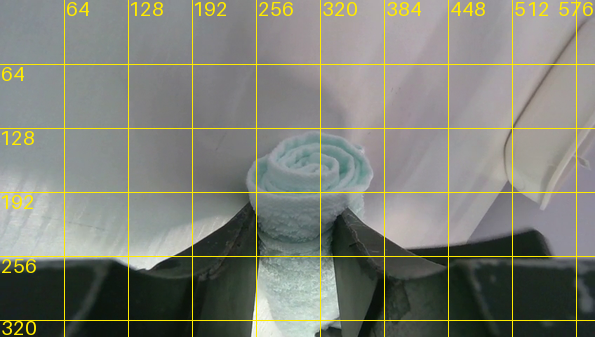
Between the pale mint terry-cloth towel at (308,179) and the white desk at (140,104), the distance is 0.07 metres.
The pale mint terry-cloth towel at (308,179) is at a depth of 0.12 metres.
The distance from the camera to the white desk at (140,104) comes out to 0.10 metres.
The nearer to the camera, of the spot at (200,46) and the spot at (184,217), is the spot at (200,46).
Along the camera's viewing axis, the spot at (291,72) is 0.13 metres out.
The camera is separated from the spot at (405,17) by 0.16 metres.
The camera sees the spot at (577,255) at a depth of 0.61 metres.
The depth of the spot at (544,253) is 0.17 metres.
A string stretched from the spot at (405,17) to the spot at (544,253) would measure 0.15 metres.
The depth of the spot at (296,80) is 0.13 metres.
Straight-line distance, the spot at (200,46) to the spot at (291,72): 0.04 metres.
